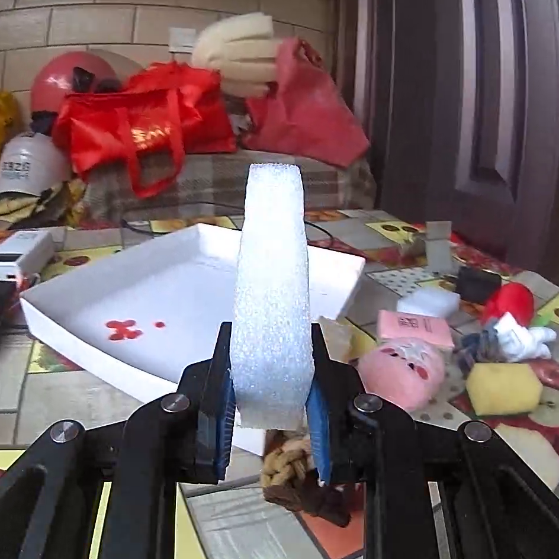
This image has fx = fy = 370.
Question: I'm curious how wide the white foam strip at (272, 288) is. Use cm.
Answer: 2.1

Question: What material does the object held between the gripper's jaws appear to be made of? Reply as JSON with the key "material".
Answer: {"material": "foam"}

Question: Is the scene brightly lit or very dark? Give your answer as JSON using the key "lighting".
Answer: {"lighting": "brightly lit"}

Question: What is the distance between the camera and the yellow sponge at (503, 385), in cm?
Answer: 22.1

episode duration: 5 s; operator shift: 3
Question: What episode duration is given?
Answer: 5 s

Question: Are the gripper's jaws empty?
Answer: No, they're holding something.

